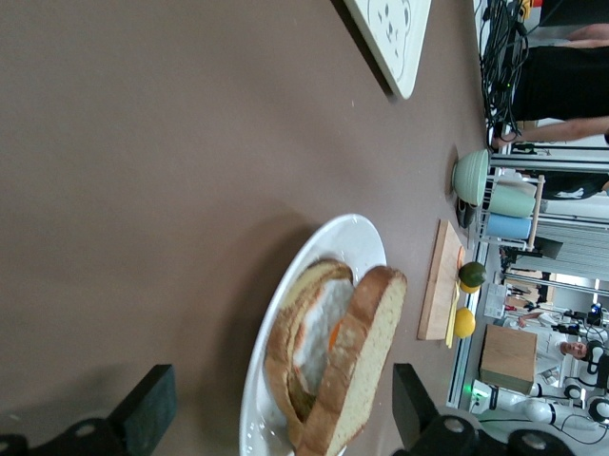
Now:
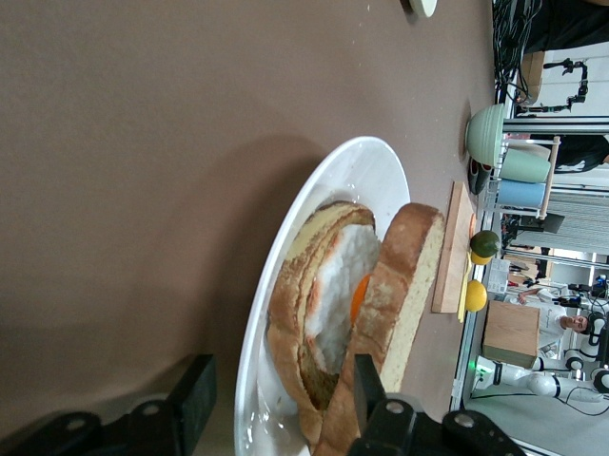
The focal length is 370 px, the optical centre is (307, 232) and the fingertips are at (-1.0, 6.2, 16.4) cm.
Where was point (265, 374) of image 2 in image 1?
[262, 393]
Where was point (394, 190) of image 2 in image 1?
[371, 248]
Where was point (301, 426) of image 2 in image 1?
[289, 435]
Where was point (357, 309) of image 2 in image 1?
[331, 346]
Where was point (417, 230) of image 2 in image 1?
[375, 291]
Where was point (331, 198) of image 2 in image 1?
[318, 258]
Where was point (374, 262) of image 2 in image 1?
[347, 310]
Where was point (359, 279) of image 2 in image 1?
[336, 322]
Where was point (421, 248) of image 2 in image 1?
[378, 304]
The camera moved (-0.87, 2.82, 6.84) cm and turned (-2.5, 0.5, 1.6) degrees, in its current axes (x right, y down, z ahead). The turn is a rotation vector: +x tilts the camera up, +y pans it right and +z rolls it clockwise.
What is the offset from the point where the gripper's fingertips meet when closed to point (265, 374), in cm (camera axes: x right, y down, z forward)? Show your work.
Match in image 1: (262, 393)
Lens distortion: small
Without the rotation = (262, 393) rotated by (2.5, -0.5, -1.6) degrees = (264, 376)
Disparity in y = 376 - 374 = 2 px, too small to triangulate
Estimated depth ≈ 19.5 cm
Right of the camera = (x - centre x) · depth / focal length = (265 - 307) · 19.5 / 370 = -2.2 cm
Down from the camera = (y - centre y) · depth / focal length = (374 - 232) · 19.5 / 370 = 7.5 cm
Offset = (right, down, depth) - fingertips = (-2.2, 7.5, 19.5) - (-1.0, 6.2, 16.4) = (-1.2, 1.3, 3.1) cm
Is that point where the fingertips would close? no
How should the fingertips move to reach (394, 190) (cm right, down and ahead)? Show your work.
Match in image 1: (371, 248)
Lens distortion: small
Without the rotation = (371, 248) rotated by (2.5, -0.5, -1.6) degrees = (368, 230)
Disparity in y = 230 - 190 = 40 px
Pixels from centre = 230 - 232 = -2 px
Depth = (focal length · move down - pixels from centre · move ahead) / disparity = (370 · 2.82 - (-2) · 6.84) / 40 = (1043.4 - (-13.68)) / 40 = 1057.08 / 40 = 26.4 cm
Right of the camera = (x - centre x) · depth / focal length = (394 - 307) · 26.4 / 370 = 6.2 cm
Down from the camera = (y - centre y) · depth / focal length = (190 - 232) · 26.4 / 370 = -3.0 cm
Offset = (right, down, depth) - fingertips = (6.2, -3.0, 26.4) - (-1.0, 6.2, 16.4) = (7.2, -9.2, 10.0) cm
Is that point where the fingertips would close? no
